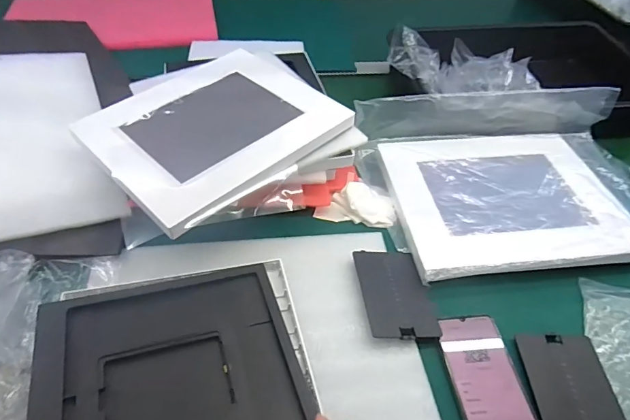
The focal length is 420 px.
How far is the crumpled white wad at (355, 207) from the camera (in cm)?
61.0
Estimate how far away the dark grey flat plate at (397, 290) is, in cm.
50.5
